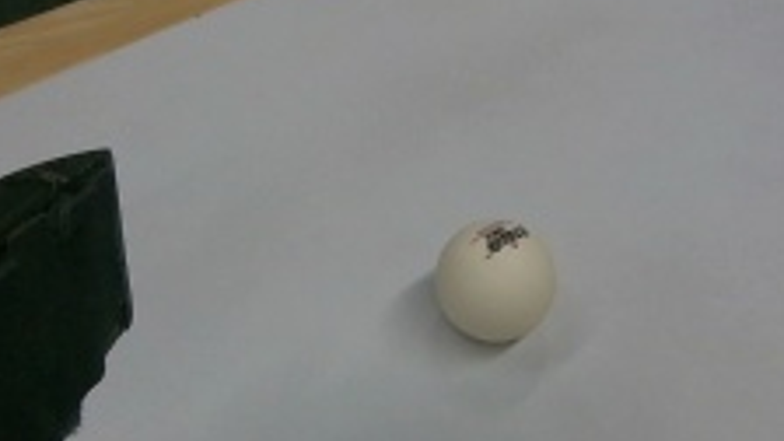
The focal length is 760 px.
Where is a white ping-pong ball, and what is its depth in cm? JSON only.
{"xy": [495, 271], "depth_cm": 23.6}
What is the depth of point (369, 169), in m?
0.32
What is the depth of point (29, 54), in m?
0.41
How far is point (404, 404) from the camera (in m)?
0.24
